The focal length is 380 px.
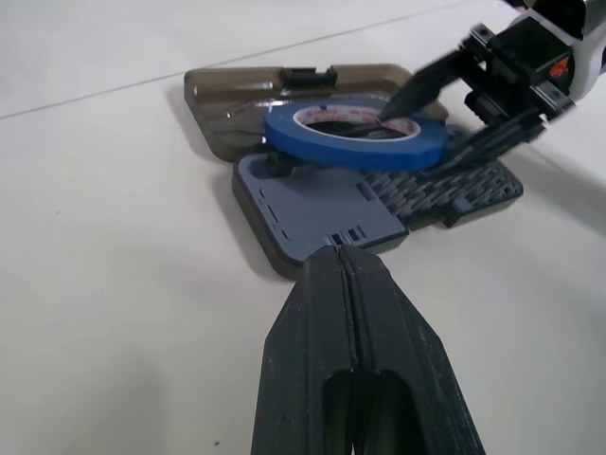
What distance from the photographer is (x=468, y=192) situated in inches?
9.77

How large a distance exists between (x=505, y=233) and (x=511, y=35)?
0.412ft

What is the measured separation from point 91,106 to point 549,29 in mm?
283

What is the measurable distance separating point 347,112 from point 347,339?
20.9 centimetres

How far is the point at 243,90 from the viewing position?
278 millimetres

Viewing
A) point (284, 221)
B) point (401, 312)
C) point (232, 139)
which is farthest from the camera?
point (232, 139)

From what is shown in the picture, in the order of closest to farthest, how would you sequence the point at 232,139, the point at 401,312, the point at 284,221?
the point at 401,312
the point at 284,221
the point at 232,139

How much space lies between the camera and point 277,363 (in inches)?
2.43

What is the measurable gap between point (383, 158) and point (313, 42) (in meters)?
0.225

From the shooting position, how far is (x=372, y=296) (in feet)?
0.233

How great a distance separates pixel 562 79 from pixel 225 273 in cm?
22.2

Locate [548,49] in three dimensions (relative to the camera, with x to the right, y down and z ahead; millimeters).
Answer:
(138, -100, 208)

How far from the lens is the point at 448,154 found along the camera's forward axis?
0.221 m

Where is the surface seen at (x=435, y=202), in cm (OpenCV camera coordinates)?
(8.3, -1.6, 23.6)

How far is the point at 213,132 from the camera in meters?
0.237

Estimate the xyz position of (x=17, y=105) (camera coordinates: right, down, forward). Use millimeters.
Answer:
(-175, -75, 226)

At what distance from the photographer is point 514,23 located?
22.1 cm

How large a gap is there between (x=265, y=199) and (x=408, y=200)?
89 mm

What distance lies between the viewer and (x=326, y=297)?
0.070 meters

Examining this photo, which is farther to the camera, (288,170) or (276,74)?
(276,74)

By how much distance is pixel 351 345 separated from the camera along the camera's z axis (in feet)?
0.200

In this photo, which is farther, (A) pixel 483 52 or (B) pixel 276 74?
(B) pixel 276 74
